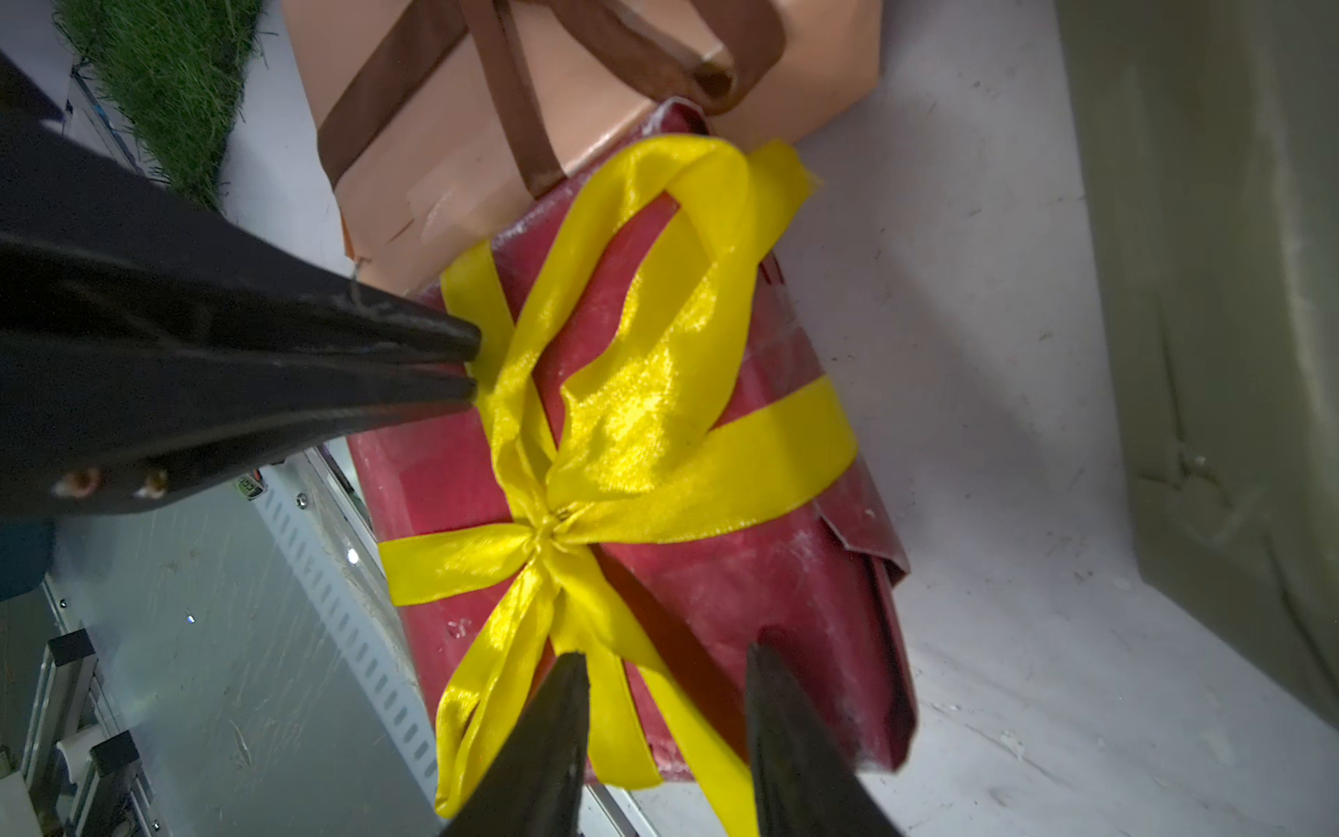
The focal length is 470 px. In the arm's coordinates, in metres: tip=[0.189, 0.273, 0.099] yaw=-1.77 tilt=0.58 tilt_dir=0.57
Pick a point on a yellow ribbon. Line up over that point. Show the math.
Yellow ribbon: pixel (644, 478)
Where the gripper would land: (681, 654)
Gap right in the picture: about -0.006 m
Gap up in the picture: about 0.036 m
Picture right, in the arm's axes = (cos(yaw), sin(yaw)) = (cos(-1.77), sin(-1.77)) = (-0.198, -0.980)
Picture up, in the arm's axes = (-sin(yaw), cos(yaw)) = (0.980, -0.198)
Move = gap right * picture right + gap up * picture up = -0.006 * (-0.198, -0.980) + 0.036 * (0.980, -0.198) = (0.036, -0.001) m
New position = tip + move = (0.189, 0.273) + (0.036, -0.001) = (0.225, 0.272) m
Length of the move = sqrt(0.036^2 + (-0.001)^2) = 0.036 m
Lined up before the move (within 0.02 m)? 0.036 >= 0.02, so no
